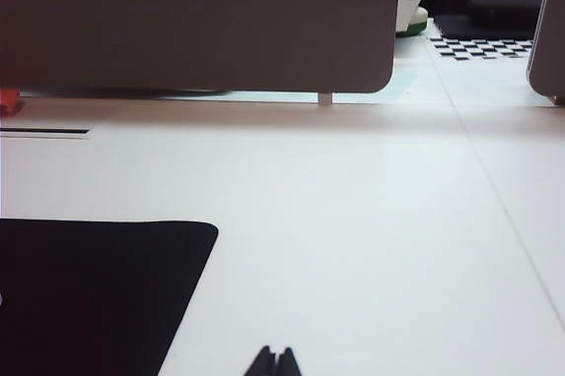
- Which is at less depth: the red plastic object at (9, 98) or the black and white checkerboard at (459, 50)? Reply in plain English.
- The red plastic object is the nearer one.
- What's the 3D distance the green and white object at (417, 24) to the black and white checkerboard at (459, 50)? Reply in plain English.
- About 6.5 inches apart.
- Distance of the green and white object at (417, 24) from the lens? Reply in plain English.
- Roughly 43.3 inches from the viewpoint.
